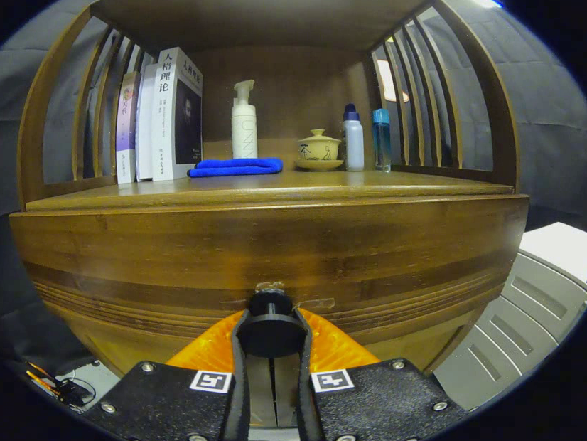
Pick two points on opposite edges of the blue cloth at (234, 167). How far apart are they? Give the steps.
True size ~ 13.7 cm
Edge pixels: (191, 169), (282, 165)
Size in pixels = sqrt((282 - 191)**2 + (169 - 165)**2) = 91 px
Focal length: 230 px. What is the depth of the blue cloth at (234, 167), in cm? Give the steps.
Depth = focal length * true size / size in pixels = 230 * 13.7 / 91 = 34.6 cm
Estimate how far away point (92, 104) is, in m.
0.234
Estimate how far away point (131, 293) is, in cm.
14.6
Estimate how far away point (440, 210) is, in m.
0.132
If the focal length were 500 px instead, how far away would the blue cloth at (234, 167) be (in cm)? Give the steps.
Depth = focal length * true size / size in pixels = 500 * 13.7 / 91 = 75.3 cm
